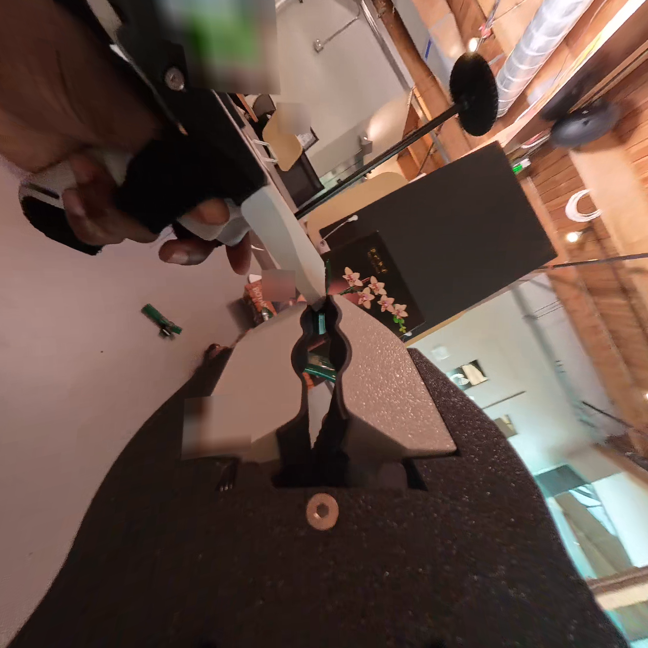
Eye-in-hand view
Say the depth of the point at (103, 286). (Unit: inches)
9.1 in or so.

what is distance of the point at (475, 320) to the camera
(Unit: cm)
I'd say 461.2 cm.

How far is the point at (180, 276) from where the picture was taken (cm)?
The camera is 33.7 cm from the point at (180, 276).

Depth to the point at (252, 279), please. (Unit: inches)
Depth: 21.3 in.

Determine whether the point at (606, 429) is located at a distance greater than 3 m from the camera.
yes

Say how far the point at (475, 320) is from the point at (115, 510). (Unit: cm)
About 525.7 cm apart.

